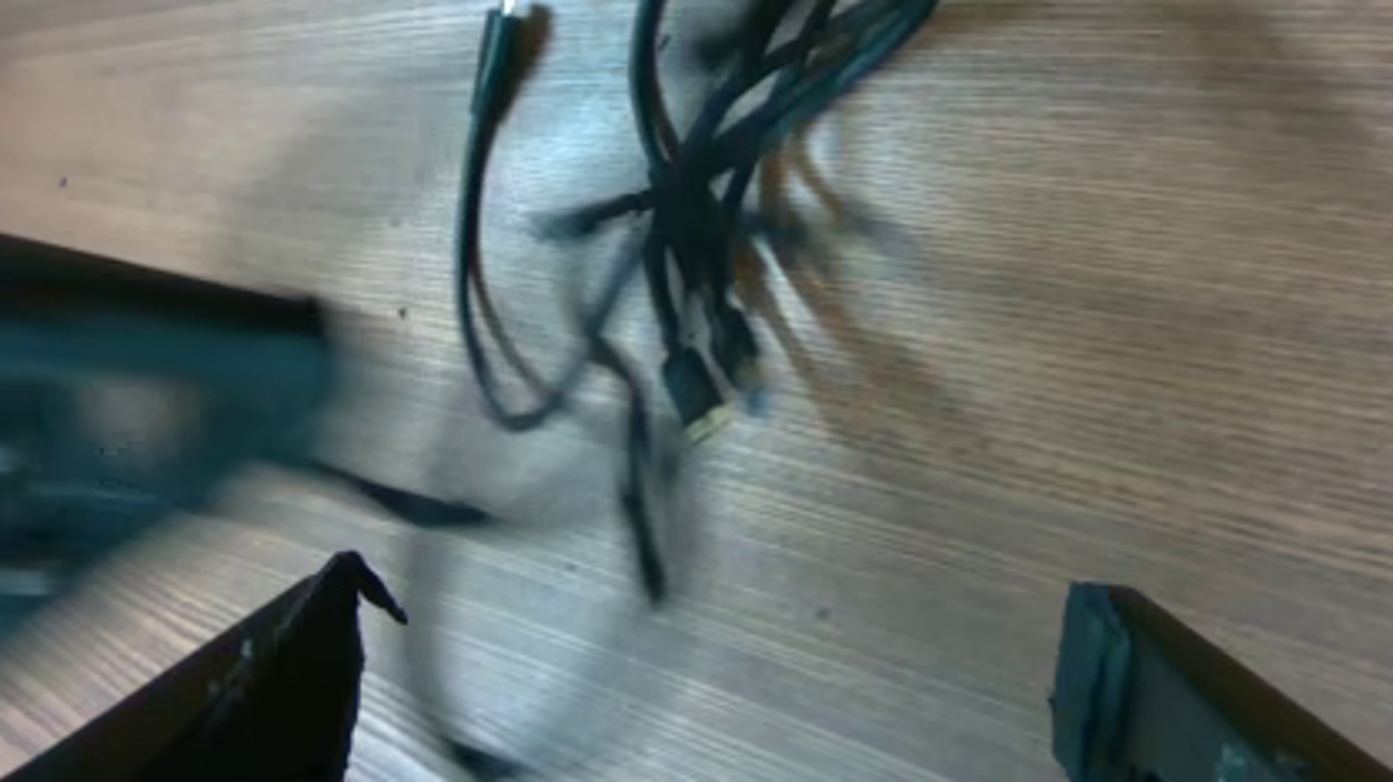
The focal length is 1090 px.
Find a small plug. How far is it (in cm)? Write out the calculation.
Position in the image: (686, 379)
Edges: (676, 355), (711, 431)
Size in the image = √((711 - 676)² + (431 - 355)²) = 84 px
Real size ≈ 2.6 cm
Distance from the camera = focal length × real size / size in the image = 1090 × 2.6 / 84 = 33.7 cm
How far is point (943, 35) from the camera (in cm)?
31.0
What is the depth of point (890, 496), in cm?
30.8
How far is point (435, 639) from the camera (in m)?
0.39
